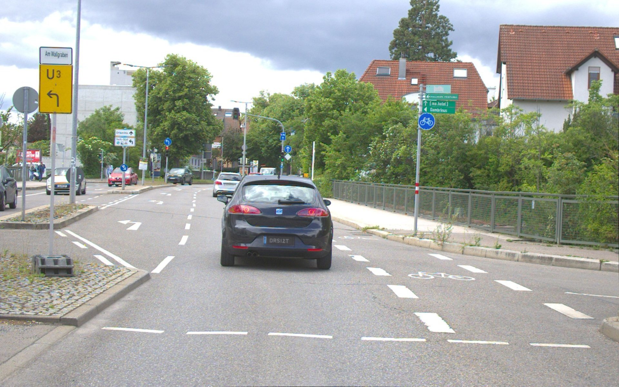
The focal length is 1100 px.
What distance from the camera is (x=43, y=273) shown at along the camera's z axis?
535 inches

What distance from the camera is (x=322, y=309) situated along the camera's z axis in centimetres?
1238

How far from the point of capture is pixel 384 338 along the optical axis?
1025 cm

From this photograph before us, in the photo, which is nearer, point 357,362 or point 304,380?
point 304,380

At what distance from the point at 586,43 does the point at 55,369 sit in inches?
2620

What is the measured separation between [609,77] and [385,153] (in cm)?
1472

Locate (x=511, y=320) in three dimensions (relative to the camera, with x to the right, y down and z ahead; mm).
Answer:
(2201, 1397, 11904)

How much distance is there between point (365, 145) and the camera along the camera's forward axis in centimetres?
6575

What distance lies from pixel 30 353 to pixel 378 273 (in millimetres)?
8891

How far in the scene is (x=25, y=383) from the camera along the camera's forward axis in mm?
7637

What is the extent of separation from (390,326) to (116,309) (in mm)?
2888

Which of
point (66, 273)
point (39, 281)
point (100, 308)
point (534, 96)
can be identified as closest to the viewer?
point (100, 308)

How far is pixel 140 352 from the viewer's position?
923 centimetres

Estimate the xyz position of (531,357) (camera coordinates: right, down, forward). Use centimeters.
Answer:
(191, 142, 940)

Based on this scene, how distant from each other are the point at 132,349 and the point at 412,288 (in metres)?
6.36

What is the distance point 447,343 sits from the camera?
33.1 feet

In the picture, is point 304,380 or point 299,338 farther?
point 299,338

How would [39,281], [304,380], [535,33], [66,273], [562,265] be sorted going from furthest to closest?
1. [535,33]
2. [562,265]
3. [66,273]
4. [39,281]
5. [304,380]

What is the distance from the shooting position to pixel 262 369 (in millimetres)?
8493

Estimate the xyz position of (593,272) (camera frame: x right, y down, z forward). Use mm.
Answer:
(4933, 1430, 19066)

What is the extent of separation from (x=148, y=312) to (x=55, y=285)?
174 cm

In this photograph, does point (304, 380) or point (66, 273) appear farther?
point (66, 273)

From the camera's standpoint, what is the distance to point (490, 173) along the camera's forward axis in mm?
58688
